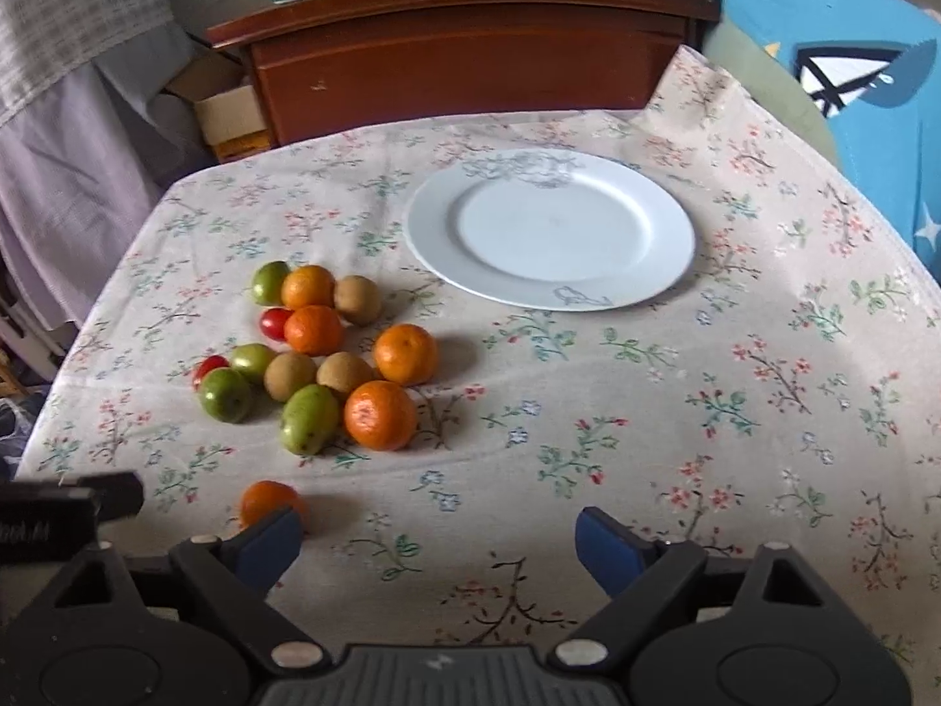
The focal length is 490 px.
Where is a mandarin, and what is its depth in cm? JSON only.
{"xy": [313, 329], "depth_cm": 25.5}
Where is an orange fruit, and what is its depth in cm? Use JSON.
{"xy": [378, 411], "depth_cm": 21.5}
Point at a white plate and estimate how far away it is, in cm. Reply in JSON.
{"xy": [554, 230], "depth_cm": 31.6}
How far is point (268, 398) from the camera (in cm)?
25.8
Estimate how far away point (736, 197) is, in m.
0.324
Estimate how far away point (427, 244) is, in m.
0.303
